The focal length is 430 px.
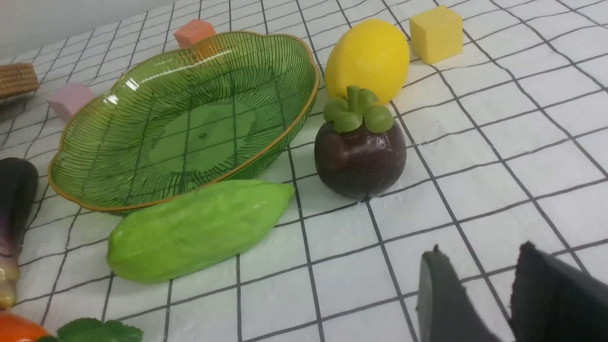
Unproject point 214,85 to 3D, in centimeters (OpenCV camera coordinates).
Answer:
(-10.6, -10.0, 46.2)

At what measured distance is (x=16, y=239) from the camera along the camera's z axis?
1.138ft

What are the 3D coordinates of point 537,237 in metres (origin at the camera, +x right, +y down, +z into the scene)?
(0.124, 0.032, 0.239)

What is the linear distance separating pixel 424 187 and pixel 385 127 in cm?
5.3

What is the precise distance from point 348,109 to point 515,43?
0.658 ft

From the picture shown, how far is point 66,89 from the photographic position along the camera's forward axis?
0.492 m

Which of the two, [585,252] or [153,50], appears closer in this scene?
[585,252]

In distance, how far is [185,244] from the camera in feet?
0.874

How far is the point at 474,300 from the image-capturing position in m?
0.225

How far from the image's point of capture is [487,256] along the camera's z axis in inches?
9.45

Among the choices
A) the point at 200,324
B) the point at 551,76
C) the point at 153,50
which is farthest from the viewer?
the point at 153,50

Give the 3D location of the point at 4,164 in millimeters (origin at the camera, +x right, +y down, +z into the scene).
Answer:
(-284, -14, 397)

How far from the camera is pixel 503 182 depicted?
10.75 inches

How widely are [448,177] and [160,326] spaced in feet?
0.685

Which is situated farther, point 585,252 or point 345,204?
point 345,204

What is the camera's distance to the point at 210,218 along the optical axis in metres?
0.266

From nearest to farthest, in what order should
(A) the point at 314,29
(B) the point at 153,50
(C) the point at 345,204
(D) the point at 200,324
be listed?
(D) the point at 200,324 → (C) the point at 345,204 → (A) the point at 314,29 → (B) the point at 153,50

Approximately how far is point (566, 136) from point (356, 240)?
6.11 inches

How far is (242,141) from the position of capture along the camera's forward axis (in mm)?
384

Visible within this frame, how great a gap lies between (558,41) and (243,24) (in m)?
0.376

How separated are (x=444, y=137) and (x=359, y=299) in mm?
143

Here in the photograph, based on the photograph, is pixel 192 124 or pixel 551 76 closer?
pixel 551 76

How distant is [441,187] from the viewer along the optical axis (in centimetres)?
28.4
